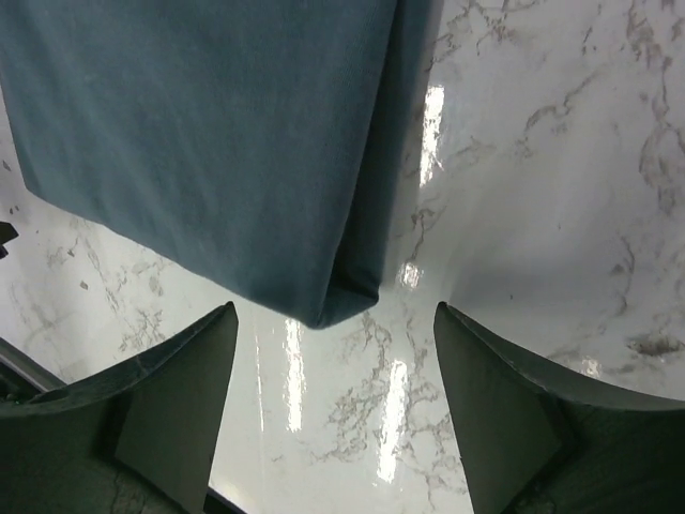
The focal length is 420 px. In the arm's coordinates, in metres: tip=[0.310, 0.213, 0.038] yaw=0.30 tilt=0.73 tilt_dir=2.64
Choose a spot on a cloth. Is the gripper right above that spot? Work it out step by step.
Cloth: at (225, 133)
Where the gripper would land: (352, 303)
Error right in the picture ~ -0.048 m
Error up in the picture ~ 0.061 m
Picture right, in the arm's axes = (cos(yaw), sin(yaw)) = (cos(0.30), sin(0.30)) = (0.955, 0.296)
Picture up, in the arm's axes = (-sin(yaw), cos(yaw)) = (-0.296, 0.955)
Move = error right * picture right + error up * picture up = -0.048 * (0.955, 0.296) + 0.061 * (-0.296, 0.955) = (-0.064, 0.044) m
Target = tip + move = (0.310, 0.213) + (-0.064, 0.044) = (0.246, 0.257) m
Distance to move = sqrt((-0.064)**2 + 0.044**2) = 0.078 m
Lined up (within 0.02 m)? 0.078 >= 0.02, so no
